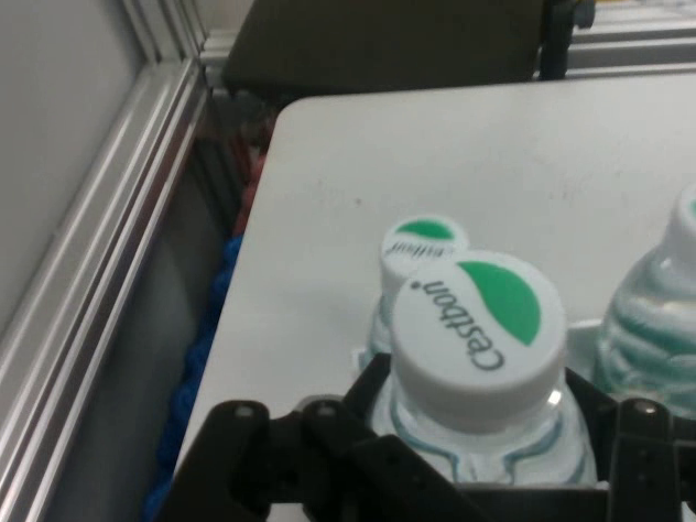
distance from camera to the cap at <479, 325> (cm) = 13.8
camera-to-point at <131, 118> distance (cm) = 72.3
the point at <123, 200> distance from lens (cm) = 63.9
